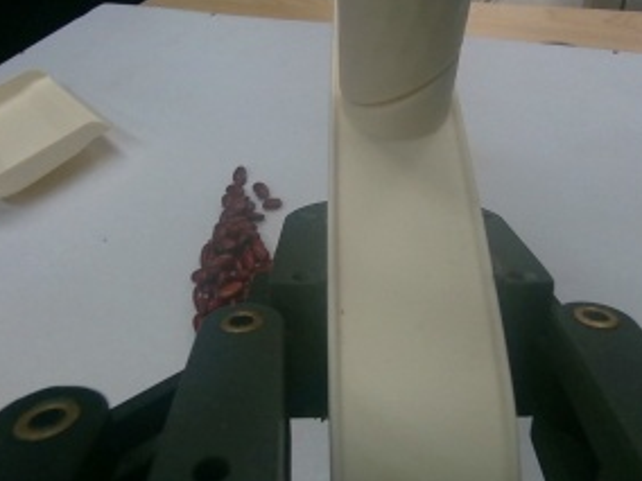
Find the real distance, not the image one, between the spot at pixel (96, 73) and the brush handle at (408, 204).
[A] 51cm
[B] 104cm
A
How far is the spot at pixel (96, 73) from me, looking through this camera?
[A] 12cm
[B] 24cm
[C] 104cm
[D] 50cm
D
Check whether the distance from the camera to the brush handle at (408, 204) is below 5cm.
[A] No
[B] Yes
A
does the spot at pixel (593, 260) sit closer to the lens than the spot at pixel (358, 231) does
[A] Yes
[B] No
B
How far does the spot at pixel (593, 260) sit from the spot at pixel (342, 380)?
[A] 9cm
[B] 20cm
B
How much farther away does the spot at pixel (550, 46) sit than the spot at pixel (247, 351)?
[A] 9cm
[B] 16cm
[C] 29cm
C
Please report the distance between the lens and the spot at pixel (342, 380).
[A] 12cm
[B] 21cm
[C] 35cm
[D] 7cm
D
